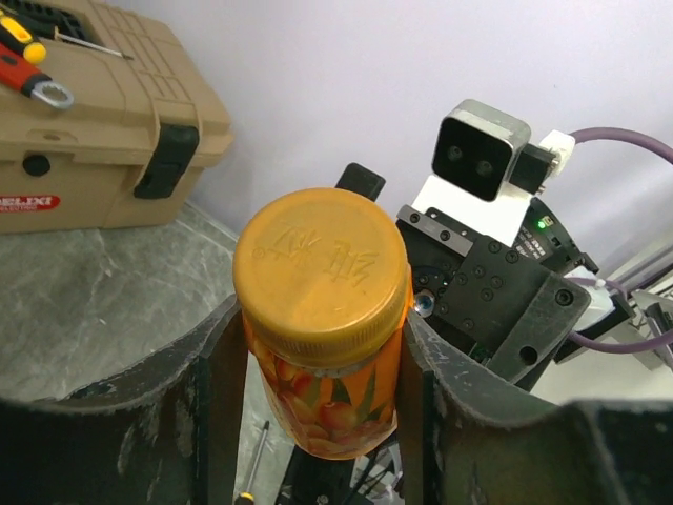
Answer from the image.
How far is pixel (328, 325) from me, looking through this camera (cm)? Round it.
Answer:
9 cm
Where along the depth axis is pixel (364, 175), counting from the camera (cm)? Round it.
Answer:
25 cm
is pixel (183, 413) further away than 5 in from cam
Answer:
no
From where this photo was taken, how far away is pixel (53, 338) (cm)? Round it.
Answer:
49 cm
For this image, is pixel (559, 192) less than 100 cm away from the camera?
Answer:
yes
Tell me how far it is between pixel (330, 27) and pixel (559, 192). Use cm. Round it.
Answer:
40 cm
